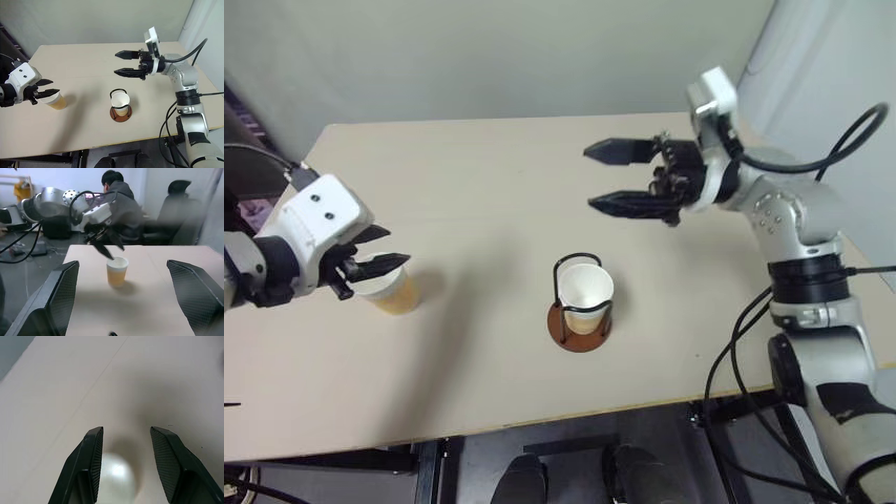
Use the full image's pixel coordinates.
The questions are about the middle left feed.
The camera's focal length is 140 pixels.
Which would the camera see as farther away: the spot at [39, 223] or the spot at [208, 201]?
the spot at [208, 201]
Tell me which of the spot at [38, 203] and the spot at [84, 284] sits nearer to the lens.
the spot at [38, 203]
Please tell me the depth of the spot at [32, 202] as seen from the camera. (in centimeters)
33.5 cm
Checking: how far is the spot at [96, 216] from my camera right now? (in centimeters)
30.2 cm
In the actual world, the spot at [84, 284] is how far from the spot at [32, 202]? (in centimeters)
28.1 cm
